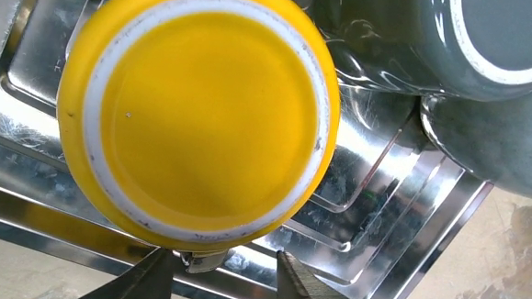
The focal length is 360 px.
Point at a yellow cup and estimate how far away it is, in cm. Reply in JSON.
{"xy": [199, 98], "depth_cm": 9.7}
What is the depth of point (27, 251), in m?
0.186
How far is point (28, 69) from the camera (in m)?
0.154
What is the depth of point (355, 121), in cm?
20.7
